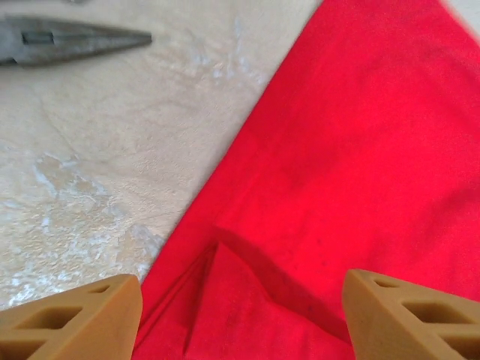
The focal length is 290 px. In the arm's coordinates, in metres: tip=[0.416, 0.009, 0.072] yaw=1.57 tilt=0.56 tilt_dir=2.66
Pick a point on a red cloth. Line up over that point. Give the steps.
Red cloth: at (349, 170)
Going straight down, the gripper lands at: (209, 251)
Error right in the image ≈ 0.079 m
Error up in the image ≈ 0.042 m
Image right, in the arm's axes = (cos(yaw), sin(yaw)) = (cos(1.57), sin(1.57)) = (0.001, 1.000)
Image up, in the arm's axes = (-sin(yaw), cos(yaw)) = (-1.000, 0.001)
Move = error right × image right + error up × image up = 0.079 × (0.001, 1.000) + 0.042 × (-1.000, 0.001) = (-0.042, 0.079) m
Goal = tip + move = (0.416, 0.009) + (-0.042, 0.079) = (0.374, 0.088) m
Length of the move = √((-0.042)² + 0.079²) = 0.089 m
Lined up before the move (within 0.02 m)? 0.089 ≥ 0.02, so no
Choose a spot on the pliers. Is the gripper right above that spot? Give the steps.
Pliers: at (32, 41)
Going straight down, the gripper lands at: (209, 251)
Error right in the image ≈ -0.075 m
Error up in the image ≈ 0.091 m
Image right, in the arm's axes = (cos(yaw), sin(yaw)) = (cos(1.57), sin(1.57)) = (0.001, 1.000)
Image up, in the arm's axes = (-sin(yaw), cos(yaw)) = (-1.000, 0.001)
Move = error right × image right + error up × image up = -0.075 × (0.001, 1.000) + 0.091 × (-1.000, 0.001) = (-0.091, -0.075) m
Goal = tip + move = (0.416, 0.009) + (-0.091, -0.075) = (0.325, -0.066) m
Length of the move = √((-0.091)² + (-0.075)²) = 0.118 m
Lined up (within 0.02 m)? 0.118 ≥ 0.02, so no
